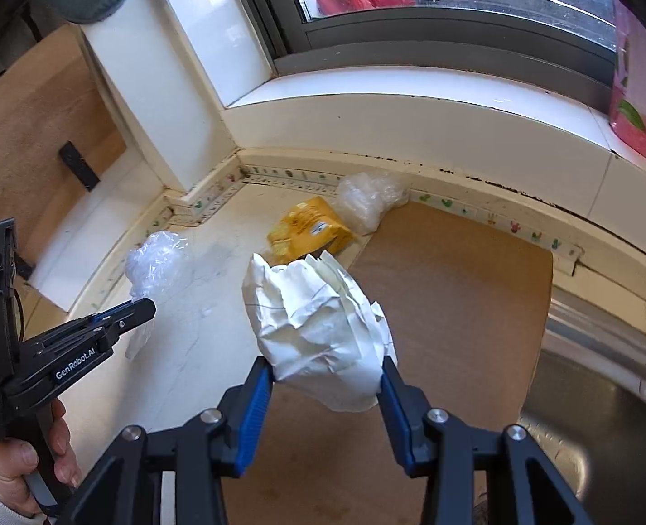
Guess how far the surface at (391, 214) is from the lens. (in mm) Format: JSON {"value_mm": 257}
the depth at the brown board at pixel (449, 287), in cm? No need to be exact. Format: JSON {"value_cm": 20}
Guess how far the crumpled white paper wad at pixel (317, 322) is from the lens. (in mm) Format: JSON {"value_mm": 105}
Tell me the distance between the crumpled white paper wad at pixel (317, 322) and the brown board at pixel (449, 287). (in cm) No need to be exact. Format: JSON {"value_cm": 13}
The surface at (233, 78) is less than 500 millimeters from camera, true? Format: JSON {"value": true}
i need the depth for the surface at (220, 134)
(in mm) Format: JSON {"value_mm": 355}
